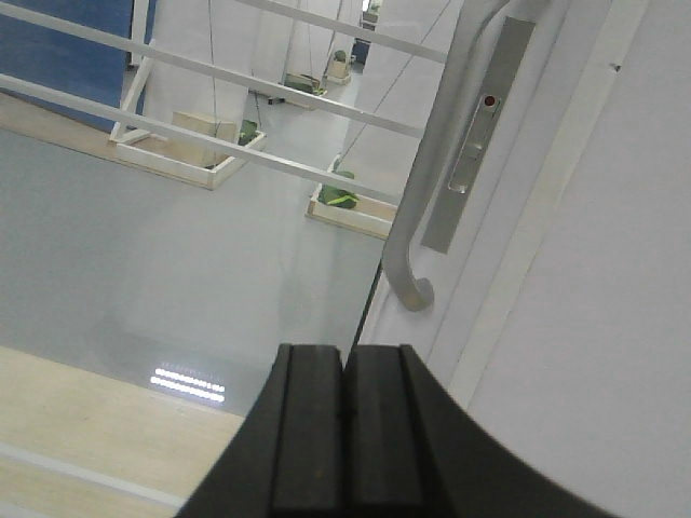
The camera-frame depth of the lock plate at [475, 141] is 47cm.
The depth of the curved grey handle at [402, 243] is 48cm.
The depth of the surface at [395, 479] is 8cm.
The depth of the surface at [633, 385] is 56cm.
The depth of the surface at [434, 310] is 54cm.
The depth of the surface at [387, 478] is 8cm.
